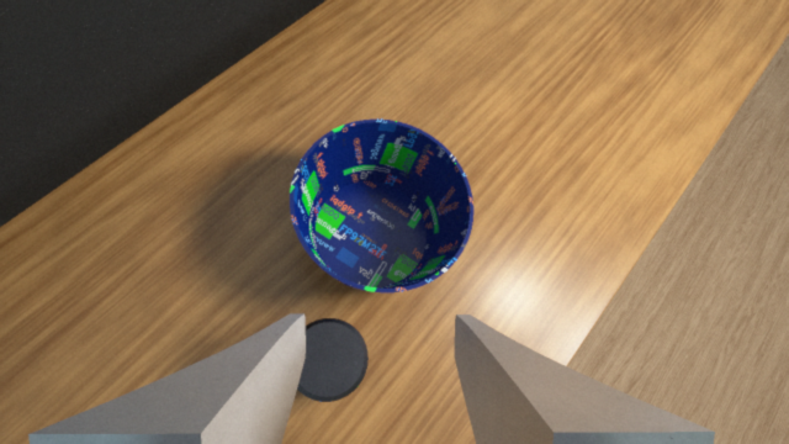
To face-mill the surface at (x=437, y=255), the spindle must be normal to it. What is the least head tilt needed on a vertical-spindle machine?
~79 degrees

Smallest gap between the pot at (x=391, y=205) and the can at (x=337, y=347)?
~3.1 cm

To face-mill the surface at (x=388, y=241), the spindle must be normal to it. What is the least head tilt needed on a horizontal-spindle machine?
~90 degrees

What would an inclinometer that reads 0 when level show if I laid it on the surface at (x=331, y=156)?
~79 degrees

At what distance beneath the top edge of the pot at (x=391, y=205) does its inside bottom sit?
~10.2 cm

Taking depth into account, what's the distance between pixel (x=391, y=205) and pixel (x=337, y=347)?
~21.7 cm

